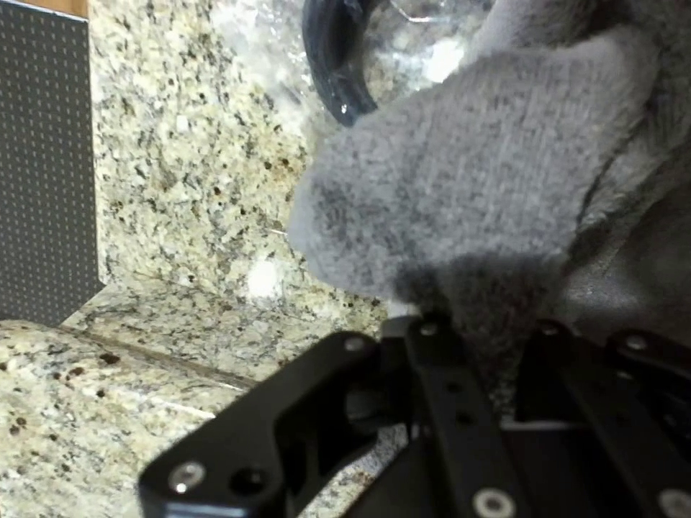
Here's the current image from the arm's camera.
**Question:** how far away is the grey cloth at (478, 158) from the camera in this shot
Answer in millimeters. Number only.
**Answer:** 120

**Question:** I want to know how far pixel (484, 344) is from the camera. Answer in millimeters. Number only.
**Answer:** 127

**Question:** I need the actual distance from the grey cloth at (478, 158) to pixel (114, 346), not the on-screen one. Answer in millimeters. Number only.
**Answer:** 268

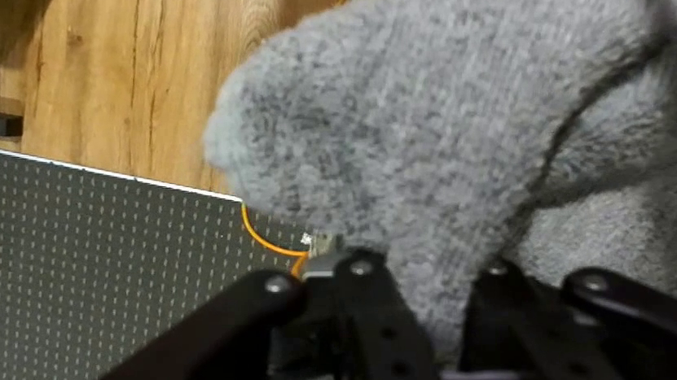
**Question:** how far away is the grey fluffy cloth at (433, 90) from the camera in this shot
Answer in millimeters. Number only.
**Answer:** 123

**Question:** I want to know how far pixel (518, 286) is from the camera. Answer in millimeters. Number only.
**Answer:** 125

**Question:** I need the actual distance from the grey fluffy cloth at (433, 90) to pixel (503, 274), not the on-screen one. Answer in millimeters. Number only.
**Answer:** 42

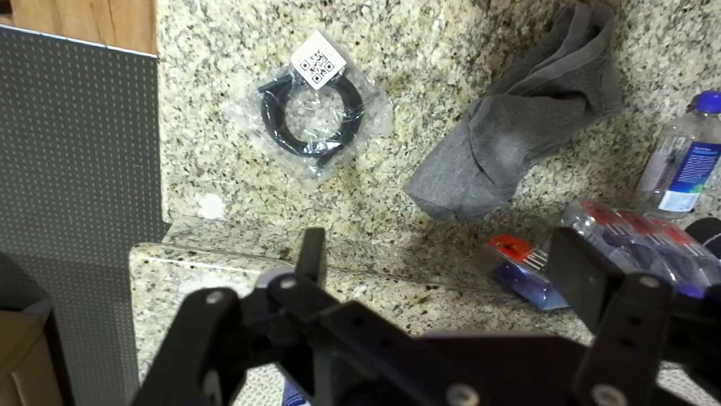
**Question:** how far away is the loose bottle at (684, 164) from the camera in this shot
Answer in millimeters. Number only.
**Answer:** 554

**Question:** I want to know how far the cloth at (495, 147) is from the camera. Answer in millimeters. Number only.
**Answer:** 512

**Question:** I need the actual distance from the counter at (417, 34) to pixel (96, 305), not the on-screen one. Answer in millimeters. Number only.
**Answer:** 1974

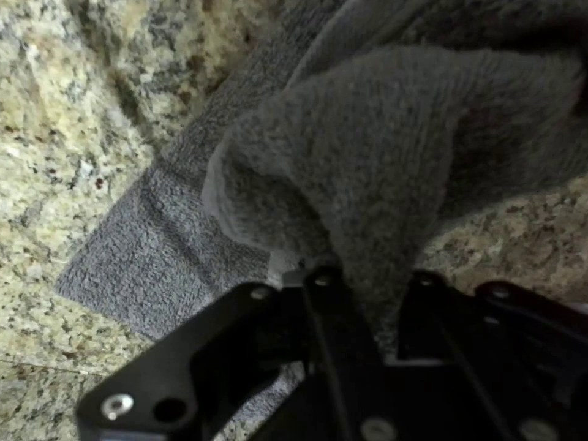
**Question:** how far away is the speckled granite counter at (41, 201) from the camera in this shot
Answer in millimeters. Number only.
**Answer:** 243

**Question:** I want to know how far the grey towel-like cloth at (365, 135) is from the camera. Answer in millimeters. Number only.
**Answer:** 126

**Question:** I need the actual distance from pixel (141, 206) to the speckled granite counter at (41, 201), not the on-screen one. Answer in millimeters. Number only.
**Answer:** 77

